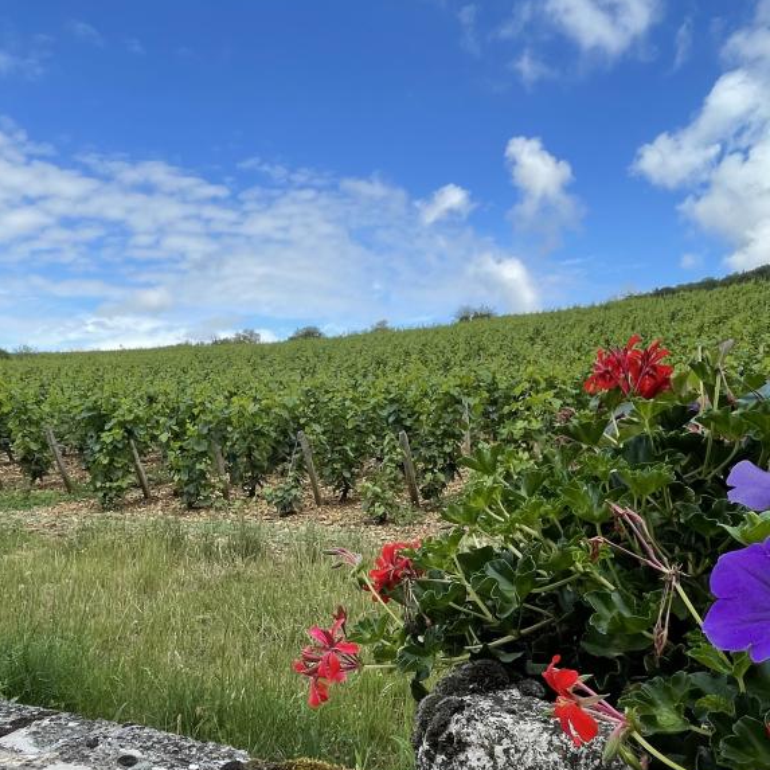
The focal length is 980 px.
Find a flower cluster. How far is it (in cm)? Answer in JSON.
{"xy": [327, 657], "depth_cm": 69.8}
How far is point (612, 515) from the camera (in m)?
0.626
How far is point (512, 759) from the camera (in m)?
0.587
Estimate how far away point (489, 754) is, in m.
0.592
